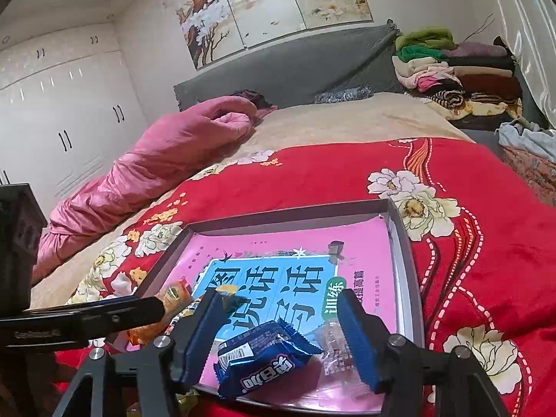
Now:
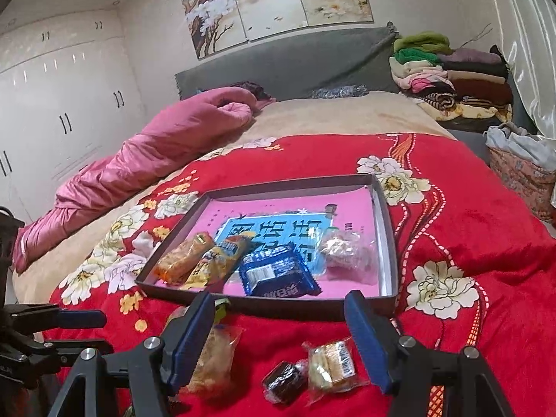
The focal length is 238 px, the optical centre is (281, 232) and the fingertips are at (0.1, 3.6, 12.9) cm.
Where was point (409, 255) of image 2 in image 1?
[440, 324]
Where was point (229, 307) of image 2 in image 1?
[200, 395]
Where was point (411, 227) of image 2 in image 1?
[442, 278]
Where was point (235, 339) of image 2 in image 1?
out of view
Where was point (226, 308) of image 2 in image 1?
[198, 397]
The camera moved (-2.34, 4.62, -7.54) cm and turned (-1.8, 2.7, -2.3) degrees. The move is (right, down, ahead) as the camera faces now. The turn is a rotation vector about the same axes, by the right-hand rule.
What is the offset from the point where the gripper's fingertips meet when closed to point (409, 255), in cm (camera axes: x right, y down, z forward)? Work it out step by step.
Match in image 1: (440, 324)
Lens distortion: too large to triangulate
Depth by eye ≈ 22.6 cm
Right of the camera ≈ 13.6 cm
Down from the camera ≈ 2.4 cm
From the fingertips = (right, down, depth) − fingertips = (13.6, 2.4, 22.6) − (0.1, 3.6, 12.9) = (13.5, -1.2, 9.7) cm
Between the fingers? no
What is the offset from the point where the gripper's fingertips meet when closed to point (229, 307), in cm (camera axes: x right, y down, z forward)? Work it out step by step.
Match in image 1: (200, 395)
Lens distortion: too large to triangulate
Depth by eye ≈ 22.2 cm
Right of the camera ≈ -5.1 cm
Down from the camera ≈ 7.4 cm
From the fingertips = (right, down, depth) − fingertips = (-5.1, 7.4, 22.2) − (0.1, 3.6, 12.9) = (-5.2, 3.8, 9.3) cm
Between the fingers? no
